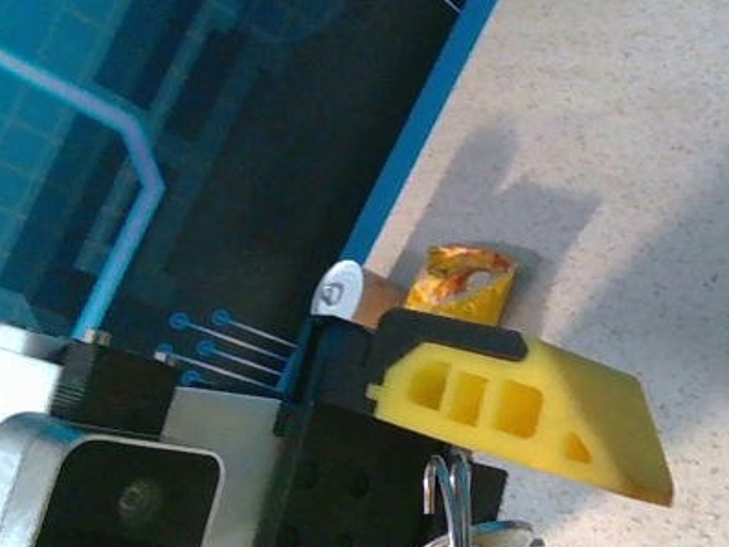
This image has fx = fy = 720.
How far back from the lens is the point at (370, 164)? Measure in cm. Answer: 84.0 cm.
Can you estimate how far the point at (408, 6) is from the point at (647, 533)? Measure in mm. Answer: 620 mm.
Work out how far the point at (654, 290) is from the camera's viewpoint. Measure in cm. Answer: 47.2 cm.
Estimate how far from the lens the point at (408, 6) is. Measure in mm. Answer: 816 mm.
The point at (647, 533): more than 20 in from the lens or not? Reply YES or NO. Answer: NO.
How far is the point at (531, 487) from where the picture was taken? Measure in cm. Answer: 48.9 cm.
